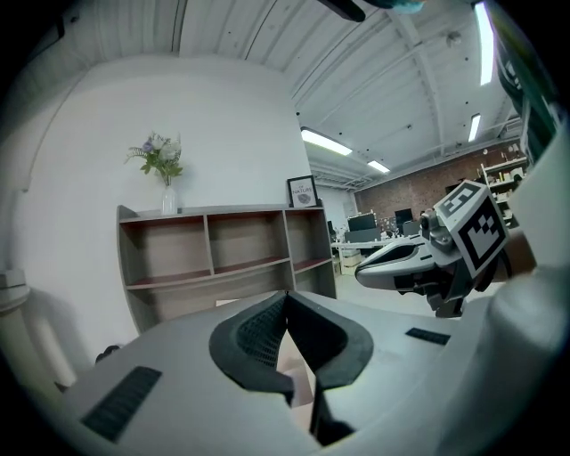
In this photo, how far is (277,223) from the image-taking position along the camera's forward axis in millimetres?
643

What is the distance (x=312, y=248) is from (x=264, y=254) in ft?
1.013

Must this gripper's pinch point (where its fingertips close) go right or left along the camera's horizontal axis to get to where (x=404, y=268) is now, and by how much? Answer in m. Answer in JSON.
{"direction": "right", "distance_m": 0.127}

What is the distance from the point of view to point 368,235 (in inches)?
99.35

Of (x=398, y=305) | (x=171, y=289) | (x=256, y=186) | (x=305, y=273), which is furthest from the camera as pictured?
(x=398, y=305)

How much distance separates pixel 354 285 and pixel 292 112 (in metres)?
3.009

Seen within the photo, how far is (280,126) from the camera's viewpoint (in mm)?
857

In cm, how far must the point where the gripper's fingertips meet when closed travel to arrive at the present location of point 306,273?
71.1

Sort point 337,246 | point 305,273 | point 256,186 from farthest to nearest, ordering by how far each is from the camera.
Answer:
point 337,246 → point 305,273 → point 256,186

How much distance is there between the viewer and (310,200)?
0.759 metres

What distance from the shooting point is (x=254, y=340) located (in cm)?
6.4

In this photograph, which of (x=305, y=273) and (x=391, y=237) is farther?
(x=391, y=237)

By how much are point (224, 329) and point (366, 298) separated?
2.571 metres

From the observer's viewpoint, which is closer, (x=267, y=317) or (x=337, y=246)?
(x=267, y=317)

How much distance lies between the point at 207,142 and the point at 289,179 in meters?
0.516

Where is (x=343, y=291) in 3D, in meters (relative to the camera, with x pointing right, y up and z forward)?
(1.116, -1.258, 2.349)

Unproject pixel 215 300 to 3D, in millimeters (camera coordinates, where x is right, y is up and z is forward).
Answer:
(-312, -326, 512)

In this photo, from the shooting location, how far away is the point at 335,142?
6.562 feet

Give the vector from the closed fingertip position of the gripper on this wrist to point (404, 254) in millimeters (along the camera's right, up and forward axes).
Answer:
(167, 13, 48)

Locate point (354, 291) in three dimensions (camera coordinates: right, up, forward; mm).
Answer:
(1303, -1222, 2233)

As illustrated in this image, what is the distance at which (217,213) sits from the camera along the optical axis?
46.0cm

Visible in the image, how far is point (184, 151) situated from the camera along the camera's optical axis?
523mm

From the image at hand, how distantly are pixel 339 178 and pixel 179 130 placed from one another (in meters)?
4.785

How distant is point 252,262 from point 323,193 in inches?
173.76

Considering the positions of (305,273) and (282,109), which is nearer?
(305,273)

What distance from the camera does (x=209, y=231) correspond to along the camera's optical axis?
55.2 centimetres

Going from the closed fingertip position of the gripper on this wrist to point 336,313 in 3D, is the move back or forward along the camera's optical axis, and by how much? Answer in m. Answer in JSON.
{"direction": "back", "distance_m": 0.041}
